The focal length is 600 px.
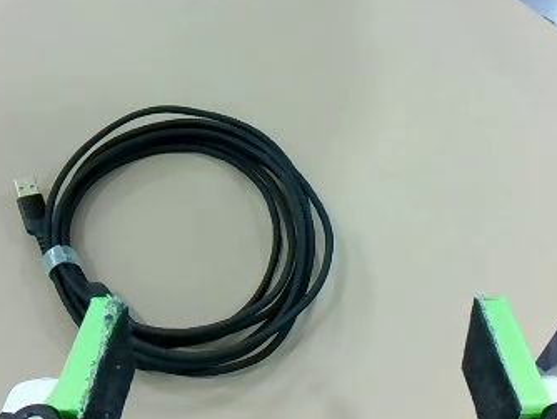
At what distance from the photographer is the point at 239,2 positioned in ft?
1.380

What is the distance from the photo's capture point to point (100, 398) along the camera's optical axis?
0.107 metres

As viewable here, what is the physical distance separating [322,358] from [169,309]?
8.2 centimetres

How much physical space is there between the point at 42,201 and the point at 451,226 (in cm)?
23.3

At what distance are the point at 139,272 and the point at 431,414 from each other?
168mm

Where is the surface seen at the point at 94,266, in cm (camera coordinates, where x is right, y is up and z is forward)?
(-9.8, -3.1, 31.2)

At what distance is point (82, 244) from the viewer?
1.040 feet

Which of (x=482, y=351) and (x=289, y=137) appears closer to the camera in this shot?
(x=482, y=351)

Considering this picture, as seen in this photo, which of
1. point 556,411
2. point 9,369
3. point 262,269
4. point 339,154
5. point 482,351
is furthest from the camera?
point 339,154

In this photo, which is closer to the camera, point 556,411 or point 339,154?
point 556,411

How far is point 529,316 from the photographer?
32.1cm

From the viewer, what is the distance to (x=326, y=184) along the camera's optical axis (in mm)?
351

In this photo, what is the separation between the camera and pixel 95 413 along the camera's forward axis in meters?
0.103

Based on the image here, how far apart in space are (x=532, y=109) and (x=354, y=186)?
0.154m

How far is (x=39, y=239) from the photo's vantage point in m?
0.301

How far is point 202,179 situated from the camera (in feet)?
1.133

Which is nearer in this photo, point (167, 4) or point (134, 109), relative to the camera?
point (134, 109)

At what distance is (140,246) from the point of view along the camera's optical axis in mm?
321

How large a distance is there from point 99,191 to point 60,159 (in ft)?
0.110

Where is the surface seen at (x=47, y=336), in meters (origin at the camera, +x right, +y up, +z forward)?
(-0.118, -0.066, 0.289)

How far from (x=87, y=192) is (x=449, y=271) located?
0.210 meters

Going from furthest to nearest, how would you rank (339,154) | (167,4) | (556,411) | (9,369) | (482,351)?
(167,4) → (339,154) → (9,369) → (482,351) → (556,411)

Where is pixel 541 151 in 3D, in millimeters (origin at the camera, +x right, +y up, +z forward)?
(177, 38, 379)
